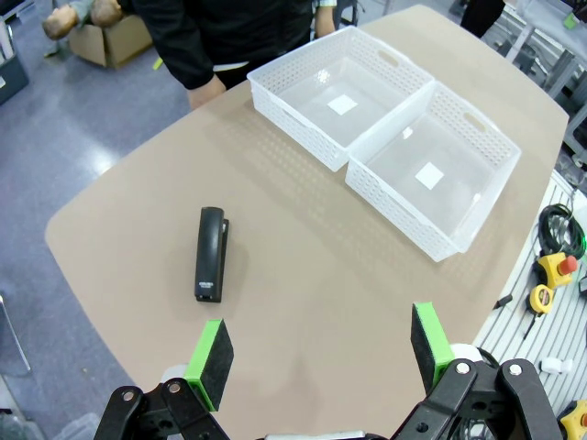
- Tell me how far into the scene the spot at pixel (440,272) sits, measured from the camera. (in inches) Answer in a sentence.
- Along the camera's viewing axis, the spot at pixel (440,272) is 18.5 inches out.
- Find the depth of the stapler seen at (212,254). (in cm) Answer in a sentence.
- In this image, the depth of the stapler seen at (212,254) is roughly 39.8 centimeters.
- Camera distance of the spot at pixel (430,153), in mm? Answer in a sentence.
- In camera coordinates, the spot at pixel (430,153) has a depth of 567 millimeters.
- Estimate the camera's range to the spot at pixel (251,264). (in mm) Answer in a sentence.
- From where the picture was taken, the spot at pixel (251,264) is about 447 millimeters away.
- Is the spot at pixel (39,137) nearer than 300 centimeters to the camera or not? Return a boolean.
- True
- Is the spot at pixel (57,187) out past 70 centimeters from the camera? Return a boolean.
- True
